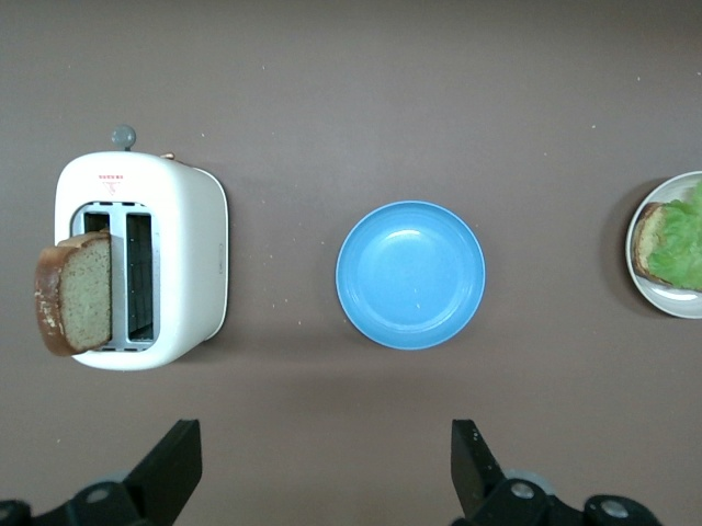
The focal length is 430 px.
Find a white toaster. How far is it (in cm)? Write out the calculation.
Position in the image: (161, 207)
Endpoints: (141, 153), (141, 368)
Size in the image = 368 − 153 = 215 px
Actual size ≈ 21.5 cm
Depth = focal length × actual size ÷ size in the image = 430 × 21.5 ÷ 215 = 43.0 cm
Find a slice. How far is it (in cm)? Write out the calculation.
Position in the image: (74, 269)
Endpoints: (72, 238), (74, 355)
Size in the image = √((74 − 72)² + (355 − 238)²) = 117 px
Actual size ≈ 10.3 cm
Depth = focal length × actual size ÷ size in the image = 430 × 10.3 ÷ 117 = 37.9 cm
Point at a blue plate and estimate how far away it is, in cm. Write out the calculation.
Position in the image: (410, 265)
Endpoints: (358, 328), (463, 222)
Size in the image = √((463 − 358)² + (328 − 222)²) = 149 px
Actual size ≈ 19.8 cm
Depth = focal length × actual size ÷ size in the image = 430 × 19.8 ÷ 149 = 57.1 cm
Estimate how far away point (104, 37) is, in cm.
55.6
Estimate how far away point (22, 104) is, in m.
0.56
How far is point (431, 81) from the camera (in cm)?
56.6
